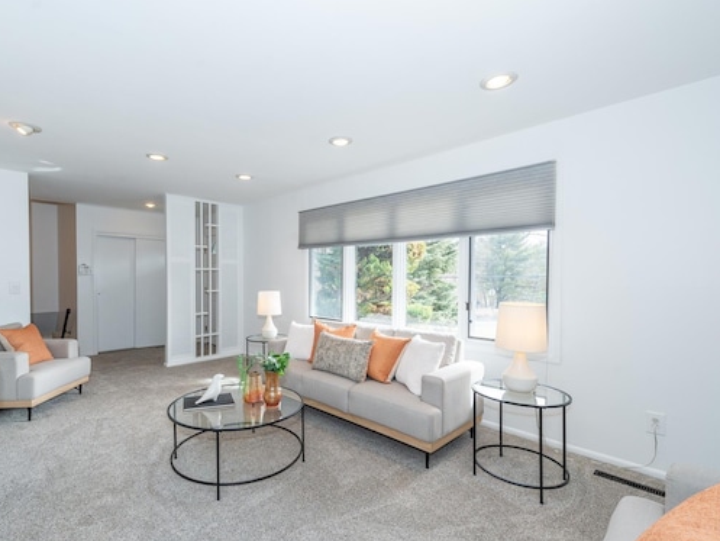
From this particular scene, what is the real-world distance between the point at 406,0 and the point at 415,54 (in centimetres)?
38

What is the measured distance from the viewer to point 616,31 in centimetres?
186

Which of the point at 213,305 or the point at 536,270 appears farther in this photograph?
the point at 213,305

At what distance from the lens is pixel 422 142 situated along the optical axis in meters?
3.21

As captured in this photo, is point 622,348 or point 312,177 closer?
point 622,348

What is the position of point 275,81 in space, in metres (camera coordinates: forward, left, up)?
(2.14, 0.48, 1.04)

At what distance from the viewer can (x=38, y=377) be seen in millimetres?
2899

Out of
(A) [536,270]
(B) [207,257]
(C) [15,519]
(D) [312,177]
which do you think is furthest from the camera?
(B) [207,257]

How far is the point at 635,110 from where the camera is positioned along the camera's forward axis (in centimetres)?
258

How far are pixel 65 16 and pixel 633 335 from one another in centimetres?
344

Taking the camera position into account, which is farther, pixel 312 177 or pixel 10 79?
pixel 312 177

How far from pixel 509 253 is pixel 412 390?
1.32m

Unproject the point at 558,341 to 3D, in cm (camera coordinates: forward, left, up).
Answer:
(284, -137, -50)

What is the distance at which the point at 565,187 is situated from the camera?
2.85m

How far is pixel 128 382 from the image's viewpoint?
4.06 meters

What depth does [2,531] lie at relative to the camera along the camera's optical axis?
162 centimetres

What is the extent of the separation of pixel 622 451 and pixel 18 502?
3.58m

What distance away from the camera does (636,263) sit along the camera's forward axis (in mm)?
2575

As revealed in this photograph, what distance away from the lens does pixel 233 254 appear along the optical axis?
5.63m

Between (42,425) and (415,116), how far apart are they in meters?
3.71

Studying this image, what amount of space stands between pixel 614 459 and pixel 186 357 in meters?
4.67

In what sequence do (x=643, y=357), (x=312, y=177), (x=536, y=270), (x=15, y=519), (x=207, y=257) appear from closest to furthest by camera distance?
1. (x=15, y=519)
2. (x=643, y=357)
3. (x=536, y=270)
4. (x=312, y=177)
5. (x=207, y=257)

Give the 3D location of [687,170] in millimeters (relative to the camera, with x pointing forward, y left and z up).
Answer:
(2430, -1843, 562)
